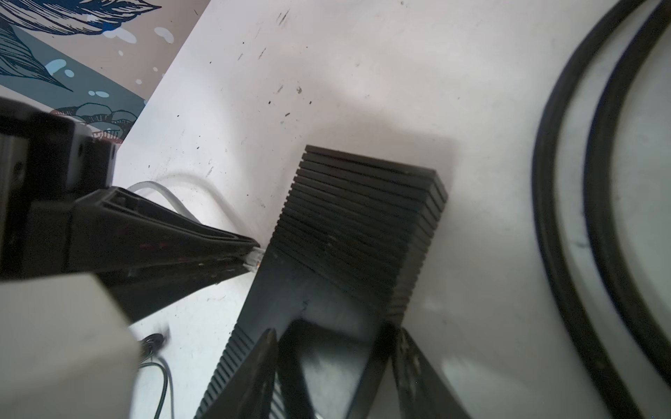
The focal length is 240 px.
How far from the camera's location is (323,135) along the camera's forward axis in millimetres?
153

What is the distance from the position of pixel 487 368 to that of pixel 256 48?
0.288 meters

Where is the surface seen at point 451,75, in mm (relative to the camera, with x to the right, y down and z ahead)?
(58, -62, 118)

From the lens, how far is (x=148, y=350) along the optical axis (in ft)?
0.616

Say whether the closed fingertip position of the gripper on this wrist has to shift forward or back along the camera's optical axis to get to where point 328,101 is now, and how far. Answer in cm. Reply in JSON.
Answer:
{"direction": "forward", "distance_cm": 6.5}

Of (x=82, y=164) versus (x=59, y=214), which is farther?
(x=82, y=164)

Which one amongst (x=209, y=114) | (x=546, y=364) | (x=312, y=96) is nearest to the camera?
(x=546, y=364)

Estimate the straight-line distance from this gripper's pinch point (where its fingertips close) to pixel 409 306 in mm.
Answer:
34

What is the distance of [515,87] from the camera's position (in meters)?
0.101

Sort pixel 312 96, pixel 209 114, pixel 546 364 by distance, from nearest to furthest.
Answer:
pixel 546 364 < pixel 312 96 < pixel 209 114

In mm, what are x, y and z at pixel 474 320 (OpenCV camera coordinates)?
(51, 39, 86)

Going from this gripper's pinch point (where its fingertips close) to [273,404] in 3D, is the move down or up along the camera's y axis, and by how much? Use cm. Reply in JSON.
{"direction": "down", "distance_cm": 2.0}

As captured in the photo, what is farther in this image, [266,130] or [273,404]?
[266,130]

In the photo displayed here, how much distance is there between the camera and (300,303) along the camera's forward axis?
0.313 feet

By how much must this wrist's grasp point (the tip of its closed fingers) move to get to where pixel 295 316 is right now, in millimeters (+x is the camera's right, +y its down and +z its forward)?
(-15, -9, 1)

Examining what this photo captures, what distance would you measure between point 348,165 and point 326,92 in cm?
8.8

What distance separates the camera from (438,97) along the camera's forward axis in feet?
0.388

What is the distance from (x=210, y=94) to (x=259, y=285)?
239 millimetres

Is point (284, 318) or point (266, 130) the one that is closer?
point (284, 318)

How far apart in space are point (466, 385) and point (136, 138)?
1.554ft

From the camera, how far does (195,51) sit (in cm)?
33.0

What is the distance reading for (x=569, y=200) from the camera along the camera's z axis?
8.1 centimetres

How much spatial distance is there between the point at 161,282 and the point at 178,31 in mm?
484

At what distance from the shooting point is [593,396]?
0.220 ft

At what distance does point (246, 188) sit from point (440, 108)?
0.140 metres

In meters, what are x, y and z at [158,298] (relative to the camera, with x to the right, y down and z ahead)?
(-0.075, 0.036, 0.100)

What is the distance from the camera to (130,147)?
0.362 meters
